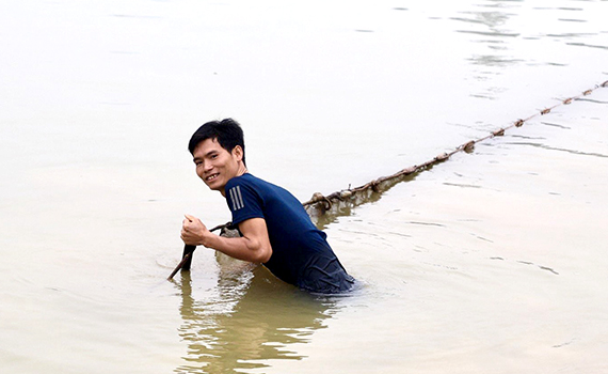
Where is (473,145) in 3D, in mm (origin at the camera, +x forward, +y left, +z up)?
(8947, -1232, 299)

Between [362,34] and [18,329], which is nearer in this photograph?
[18,329]

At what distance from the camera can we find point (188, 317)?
5.86 meters

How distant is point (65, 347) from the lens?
5.40m

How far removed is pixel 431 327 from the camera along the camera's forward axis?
5.82m

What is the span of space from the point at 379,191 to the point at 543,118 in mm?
2550

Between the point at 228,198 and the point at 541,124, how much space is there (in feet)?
14.5

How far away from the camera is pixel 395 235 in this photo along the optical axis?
7105mm

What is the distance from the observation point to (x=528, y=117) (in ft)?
32.6

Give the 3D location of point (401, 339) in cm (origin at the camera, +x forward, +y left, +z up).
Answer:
(565, -45, -70)

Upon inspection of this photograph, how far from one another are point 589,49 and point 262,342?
7735 millimetres

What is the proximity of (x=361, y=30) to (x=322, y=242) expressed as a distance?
7141mm

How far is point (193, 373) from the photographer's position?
5.23m

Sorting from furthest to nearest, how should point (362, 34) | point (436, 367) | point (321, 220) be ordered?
point (362, 34) → point (321, 220) → point (436, 367)

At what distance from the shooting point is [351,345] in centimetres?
556

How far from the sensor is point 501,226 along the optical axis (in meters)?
7.31

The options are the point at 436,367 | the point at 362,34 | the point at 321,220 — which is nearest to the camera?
the point at 436,367

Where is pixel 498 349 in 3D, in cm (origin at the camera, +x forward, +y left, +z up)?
(556, -88, -74)

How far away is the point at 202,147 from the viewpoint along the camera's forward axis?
590 centimetres

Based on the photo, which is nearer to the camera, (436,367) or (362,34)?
(436,367)

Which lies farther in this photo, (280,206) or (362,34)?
(362,34)

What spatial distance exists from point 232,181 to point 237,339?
2.54 feet

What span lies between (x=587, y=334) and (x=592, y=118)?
4.43m
